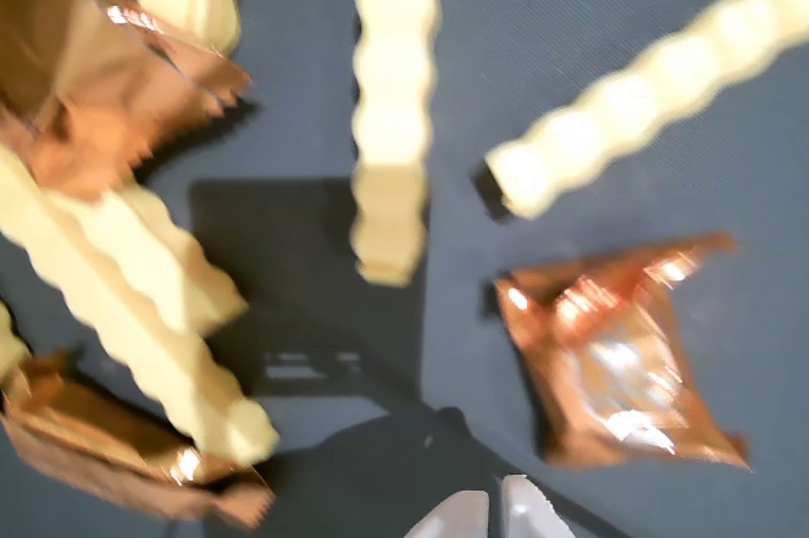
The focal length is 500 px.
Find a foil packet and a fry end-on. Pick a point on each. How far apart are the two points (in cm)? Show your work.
Foil packet: at (619, 356), depth ≈ 10.2 cm
Fry end-on: at (392, 105), depth ≈ 10.1 cm
Difference across the image ≈ 6.9 cm
Depth difference = 10.2 - 10.1 = 0.1 cm
Distance = √(difference across the image² + depth difference²) = √(6.9² + 0.1²) = 6.9 cm
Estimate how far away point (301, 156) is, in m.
0.11
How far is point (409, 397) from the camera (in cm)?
13.0
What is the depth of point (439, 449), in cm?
13.4
